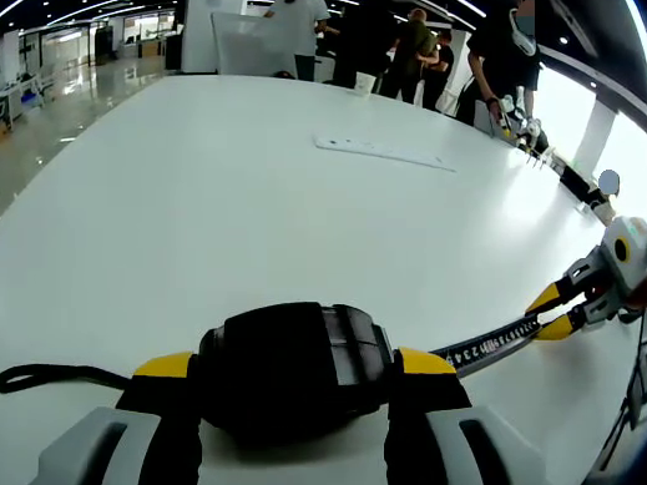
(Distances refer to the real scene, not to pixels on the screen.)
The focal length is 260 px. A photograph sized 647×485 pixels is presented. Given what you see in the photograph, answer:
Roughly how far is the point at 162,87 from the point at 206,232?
727 mm

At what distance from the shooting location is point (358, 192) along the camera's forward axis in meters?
0.33

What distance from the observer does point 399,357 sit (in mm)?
96

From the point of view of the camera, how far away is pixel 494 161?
0.70 m

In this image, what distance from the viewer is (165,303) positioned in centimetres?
16.9

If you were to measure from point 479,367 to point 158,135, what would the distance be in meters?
0.54

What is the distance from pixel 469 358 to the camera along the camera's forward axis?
6.93 inches

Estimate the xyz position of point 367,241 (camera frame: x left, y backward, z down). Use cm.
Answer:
(-4.5, -26.7, -0.1)

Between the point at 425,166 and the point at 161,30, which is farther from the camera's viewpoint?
the point at 161,30

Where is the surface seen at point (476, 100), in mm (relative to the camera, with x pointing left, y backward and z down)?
(-814, -1046, -718)

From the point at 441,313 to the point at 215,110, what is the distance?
547 mm

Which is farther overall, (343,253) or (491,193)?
(491,193)

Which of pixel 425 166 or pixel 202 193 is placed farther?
pixel 425 166

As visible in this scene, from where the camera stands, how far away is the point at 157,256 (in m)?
0.20

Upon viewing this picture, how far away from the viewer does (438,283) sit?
246 mm

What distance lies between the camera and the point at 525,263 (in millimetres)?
318

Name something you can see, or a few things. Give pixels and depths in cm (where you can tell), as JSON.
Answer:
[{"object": "black strap", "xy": [45, 375]}, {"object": "case", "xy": [293, 358], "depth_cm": 7.7}]

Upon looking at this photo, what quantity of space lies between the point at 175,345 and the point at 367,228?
0.708ft
